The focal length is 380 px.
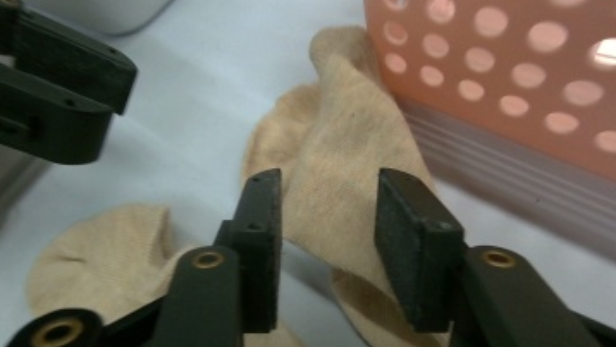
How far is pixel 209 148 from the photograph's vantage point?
174mm

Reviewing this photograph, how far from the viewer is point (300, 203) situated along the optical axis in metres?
0.105

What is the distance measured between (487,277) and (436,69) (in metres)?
0.091

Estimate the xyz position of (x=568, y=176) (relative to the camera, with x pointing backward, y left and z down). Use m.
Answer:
(-0.137, -0.094, 0.001)

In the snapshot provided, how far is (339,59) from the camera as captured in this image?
0.123 metres

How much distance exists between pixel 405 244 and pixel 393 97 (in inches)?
3.97

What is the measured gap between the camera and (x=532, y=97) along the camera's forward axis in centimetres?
12.0

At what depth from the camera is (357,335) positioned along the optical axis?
0.123 metres

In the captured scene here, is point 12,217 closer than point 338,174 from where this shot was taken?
No

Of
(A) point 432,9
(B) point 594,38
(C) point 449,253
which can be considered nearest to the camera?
(C) point 449,253

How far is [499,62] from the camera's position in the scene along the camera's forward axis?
117 millimetres

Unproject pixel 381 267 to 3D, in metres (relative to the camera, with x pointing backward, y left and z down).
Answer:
(-0.097, -0.019, 0.024)

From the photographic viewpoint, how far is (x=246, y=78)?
0.623 feet

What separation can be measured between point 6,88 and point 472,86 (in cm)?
14.4

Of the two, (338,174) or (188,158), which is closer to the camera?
(338,174)

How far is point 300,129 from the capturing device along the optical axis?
15.9 centimetres

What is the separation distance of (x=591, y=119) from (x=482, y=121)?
0.115 ft

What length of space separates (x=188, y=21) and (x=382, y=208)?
0.184m

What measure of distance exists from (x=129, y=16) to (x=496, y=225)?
21.7 cm

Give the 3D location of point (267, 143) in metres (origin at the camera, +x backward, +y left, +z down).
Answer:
(-0.156, 0.017, -0.012)

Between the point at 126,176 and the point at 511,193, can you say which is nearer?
the point at 511,193

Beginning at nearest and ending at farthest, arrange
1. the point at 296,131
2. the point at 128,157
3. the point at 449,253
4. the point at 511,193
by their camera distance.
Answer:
the point at 449,253
the point at 511,193
the point at 296,131
the point at 128,157

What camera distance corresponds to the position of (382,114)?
112 mm
